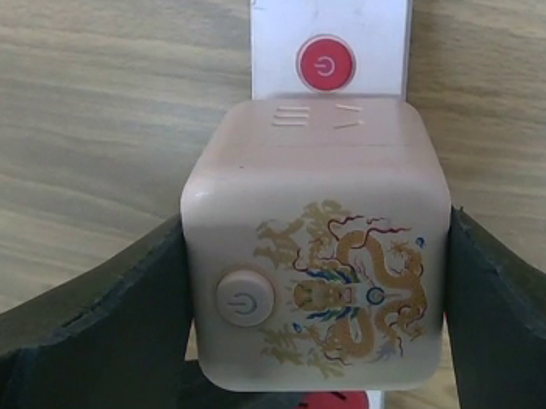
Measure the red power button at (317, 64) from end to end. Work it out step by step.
Physical size ≈ 1.5 cm
Edges: (299, 64), (353, 64)
Size in the image = 353 - 299 = 54 px
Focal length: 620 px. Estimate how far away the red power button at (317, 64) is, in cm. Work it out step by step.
Depth = focal length * physical size / size in the image = 620 * 1.5 / 54 = 17.2 cm
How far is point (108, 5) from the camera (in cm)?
22.5
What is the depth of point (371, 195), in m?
0.119
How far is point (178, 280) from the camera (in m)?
0.129
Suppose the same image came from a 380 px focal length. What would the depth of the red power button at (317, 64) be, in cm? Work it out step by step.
Depth = focal length * physical size / size in the image = 380 * 1.5 / 54 = 10.6 cm
